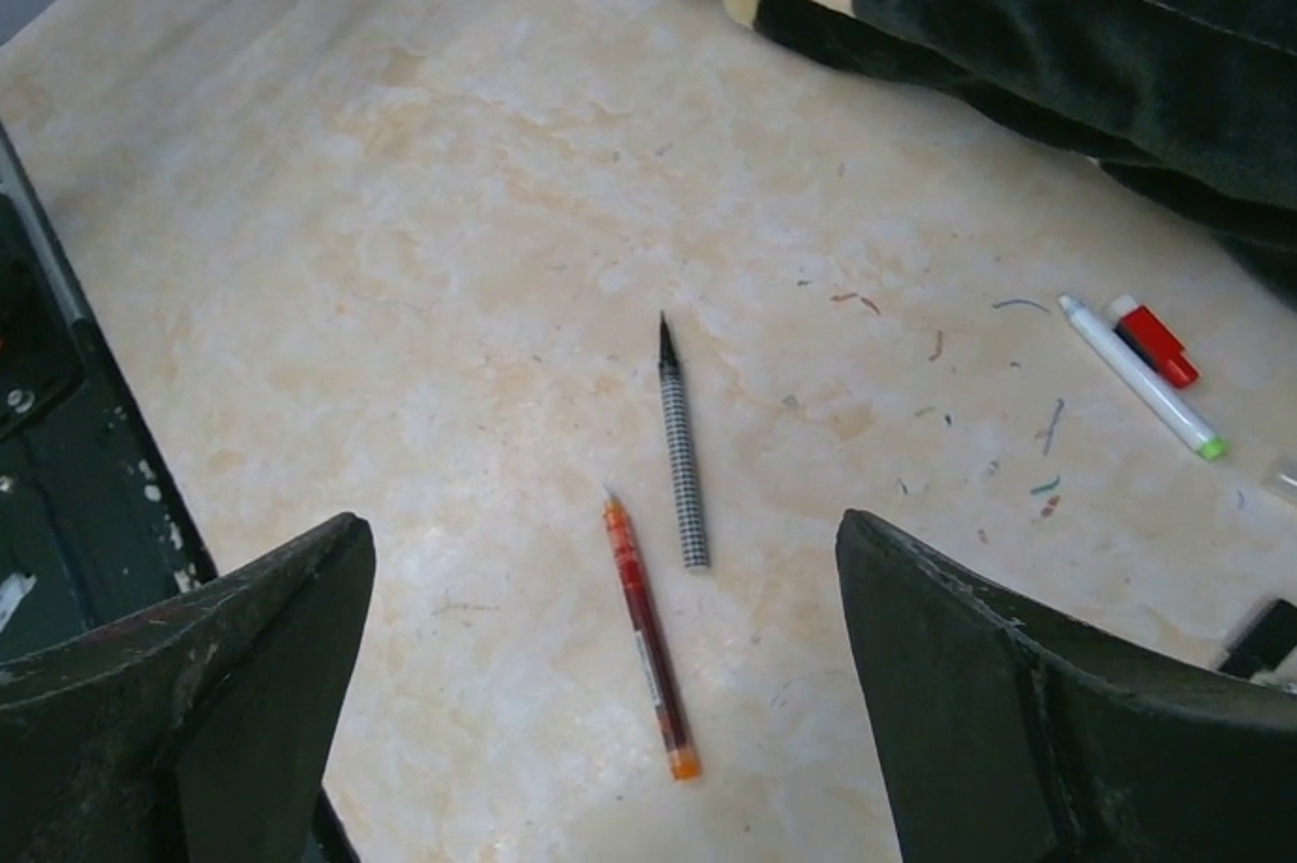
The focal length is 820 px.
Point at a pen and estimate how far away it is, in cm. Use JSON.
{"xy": [640, 608], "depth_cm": 33.3}
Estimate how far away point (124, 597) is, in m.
0.413
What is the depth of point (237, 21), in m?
0.557
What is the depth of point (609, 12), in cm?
46.0
